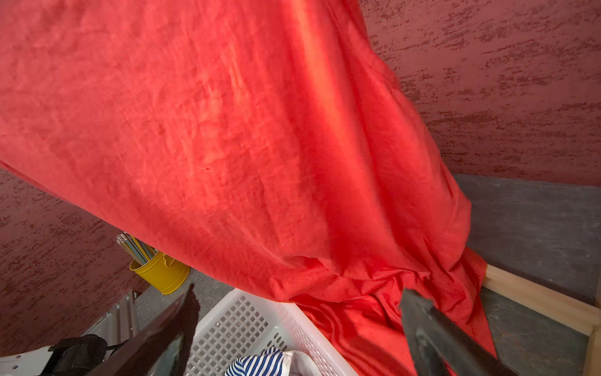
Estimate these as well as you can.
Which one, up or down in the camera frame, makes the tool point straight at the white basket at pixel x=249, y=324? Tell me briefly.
Move the hand down.
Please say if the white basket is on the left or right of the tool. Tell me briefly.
Going by the photo, left.
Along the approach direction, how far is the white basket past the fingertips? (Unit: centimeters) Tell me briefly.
Still 16.9 centimeters.
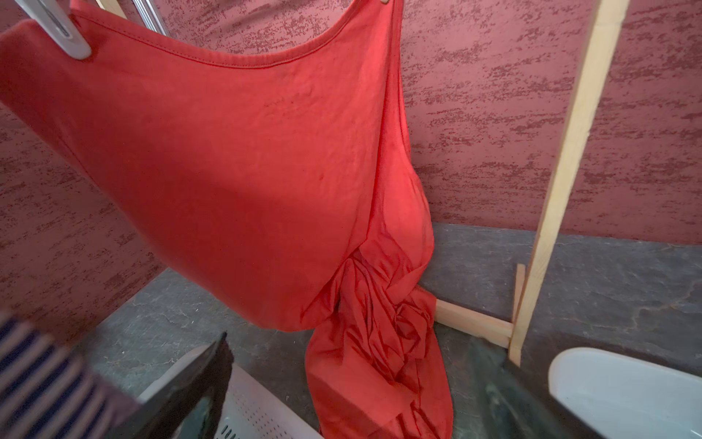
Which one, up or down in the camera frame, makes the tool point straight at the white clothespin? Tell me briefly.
Move the hand up.
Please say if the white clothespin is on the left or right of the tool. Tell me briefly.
Going by the photo, left.
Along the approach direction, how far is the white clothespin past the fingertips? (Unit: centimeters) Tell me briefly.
Still 11.8 centimeters.
